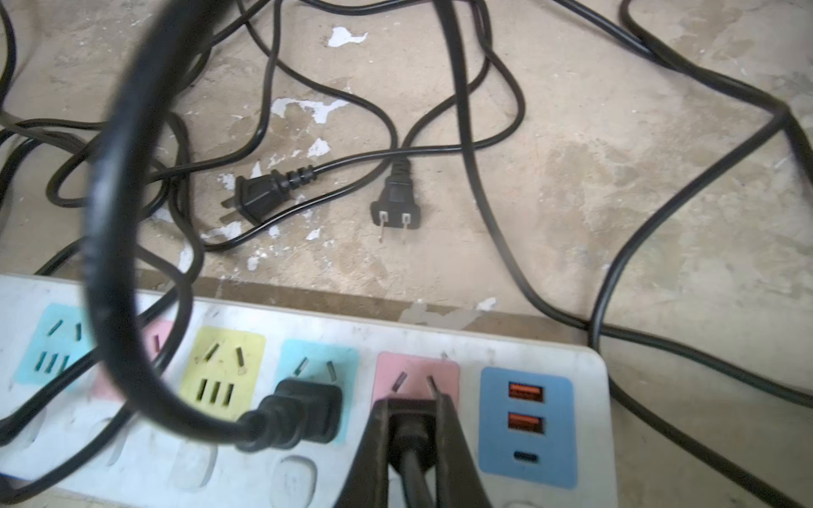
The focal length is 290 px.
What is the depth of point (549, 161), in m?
0.172
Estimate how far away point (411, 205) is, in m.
0.156
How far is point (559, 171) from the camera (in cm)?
17.0
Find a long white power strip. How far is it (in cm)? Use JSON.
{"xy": [529, 388], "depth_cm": 10.7}
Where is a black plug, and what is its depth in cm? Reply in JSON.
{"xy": [396, 212], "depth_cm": 15.5}
